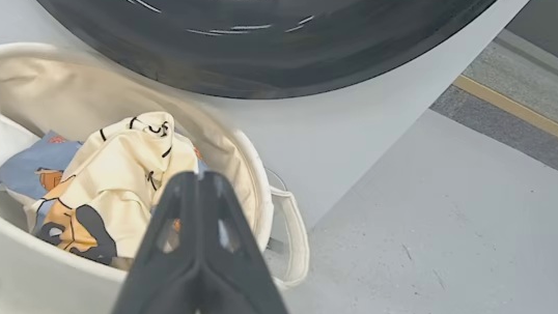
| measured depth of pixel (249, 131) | 59.4 cm |
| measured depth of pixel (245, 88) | 49.2 cm |
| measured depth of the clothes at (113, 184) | 39.1 cm |
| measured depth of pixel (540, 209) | 128.1 cm |
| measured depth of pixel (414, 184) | 107.2 cm |
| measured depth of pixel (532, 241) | 115.7 cm |
